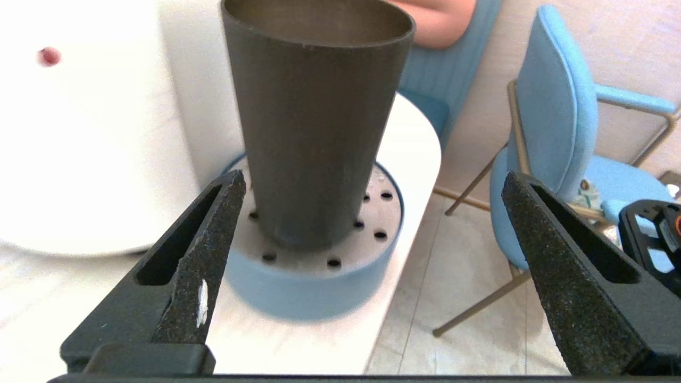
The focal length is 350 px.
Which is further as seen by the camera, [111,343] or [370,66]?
[370,66]

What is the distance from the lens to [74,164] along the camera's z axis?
19.2 cm

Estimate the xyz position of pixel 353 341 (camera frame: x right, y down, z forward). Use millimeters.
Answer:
(9, 97, 231)

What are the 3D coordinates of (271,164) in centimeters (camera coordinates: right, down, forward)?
(-3.1, -1.4, 15.8)

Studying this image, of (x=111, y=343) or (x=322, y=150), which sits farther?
(x=322, y=150)

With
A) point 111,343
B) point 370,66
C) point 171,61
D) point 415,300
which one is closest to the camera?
point 111,343

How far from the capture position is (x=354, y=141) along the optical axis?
5.84 inches

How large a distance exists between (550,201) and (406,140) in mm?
320

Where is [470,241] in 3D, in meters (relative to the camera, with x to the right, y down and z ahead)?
(0.470, 0.164, 1.256)

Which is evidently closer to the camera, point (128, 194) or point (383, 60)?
point (383, 60)

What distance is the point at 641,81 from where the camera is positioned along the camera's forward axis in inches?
37.34

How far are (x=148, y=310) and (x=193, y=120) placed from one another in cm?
14.6

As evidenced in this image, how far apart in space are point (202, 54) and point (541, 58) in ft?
2.227

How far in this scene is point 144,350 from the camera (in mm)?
60

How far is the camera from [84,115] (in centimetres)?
17.1

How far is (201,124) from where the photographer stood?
20.1cm

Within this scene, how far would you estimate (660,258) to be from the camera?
0.353m

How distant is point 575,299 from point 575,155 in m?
0.557

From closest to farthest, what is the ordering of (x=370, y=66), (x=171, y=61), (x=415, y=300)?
1. (x=370, y=66)
2. (x=171, y=61)
3. (x=415, y=300)

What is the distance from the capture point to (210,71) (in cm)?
19.3

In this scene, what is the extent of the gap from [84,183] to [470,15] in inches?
39.70

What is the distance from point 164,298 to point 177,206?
0.157m

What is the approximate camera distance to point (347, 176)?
16.4 centimetres
